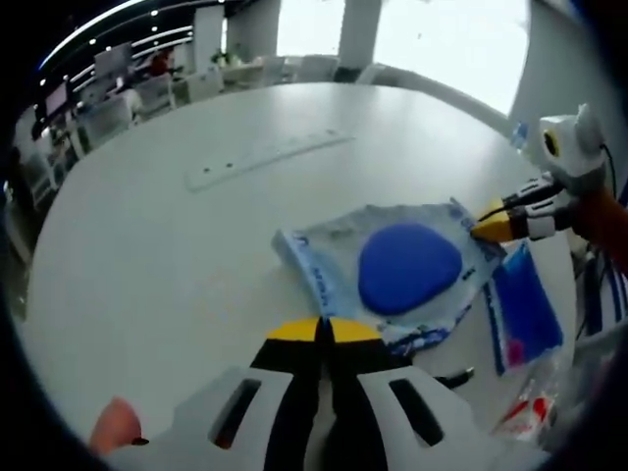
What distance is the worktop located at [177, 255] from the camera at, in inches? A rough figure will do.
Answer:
~6 inches
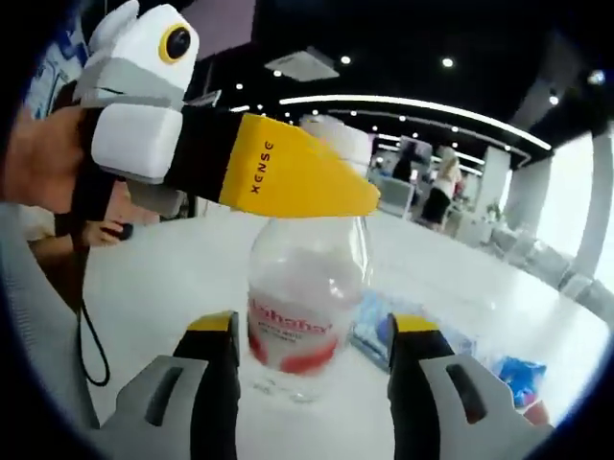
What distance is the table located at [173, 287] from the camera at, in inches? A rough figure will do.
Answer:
~9 inches
